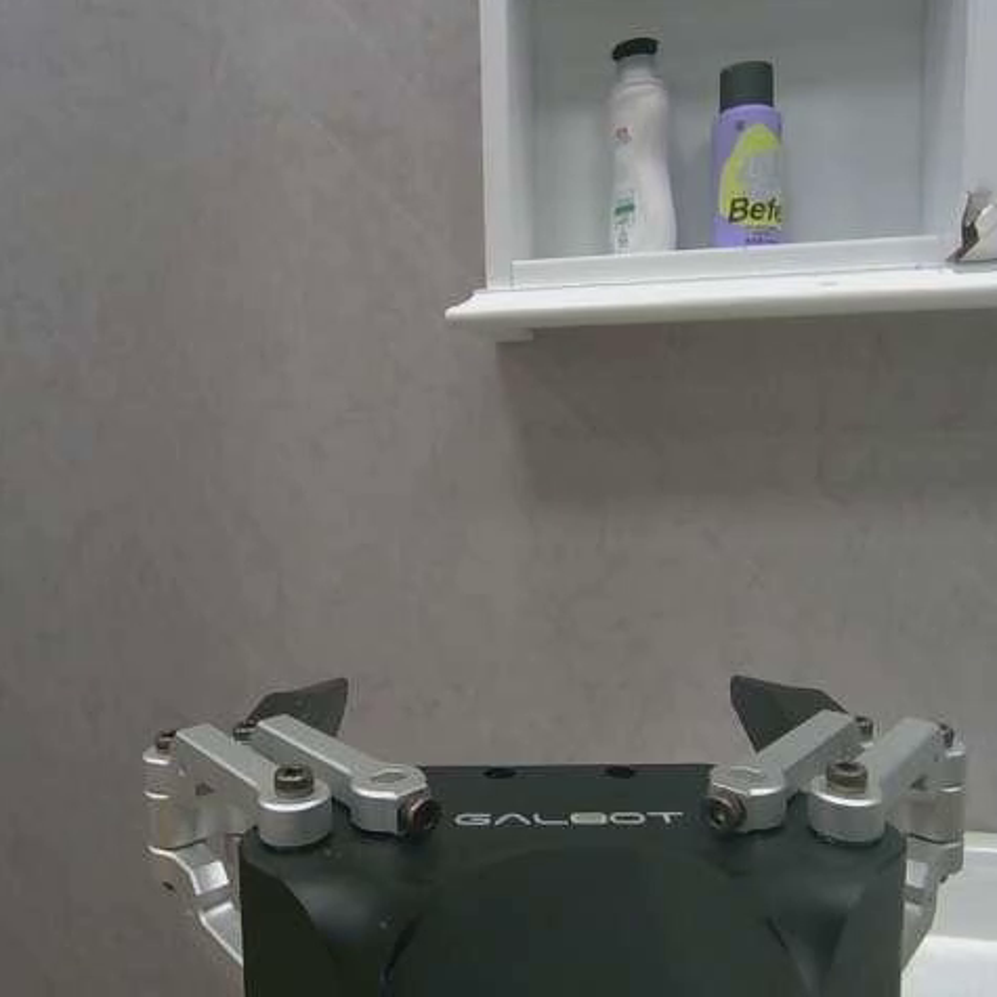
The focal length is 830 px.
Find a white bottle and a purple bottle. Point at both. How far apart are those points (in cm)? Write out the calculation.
White bottle: pixel (643, 215), depth ≈ 54.4 cm
Purple bottle: pixel (750, 126), depth ≈ 51.9 cm
Difference across the image ≈ 7.9 cm
Depth difference = 54.4 − 51.9 = 2.5 cm
Total distance = √(difference across the image² + depth difference²) = √(7.9² + 2.5²) = 8.3 cm
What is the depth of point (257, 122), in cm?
66.0
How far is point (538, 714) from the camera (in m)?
0.652
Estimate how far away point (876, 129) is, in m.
0.561
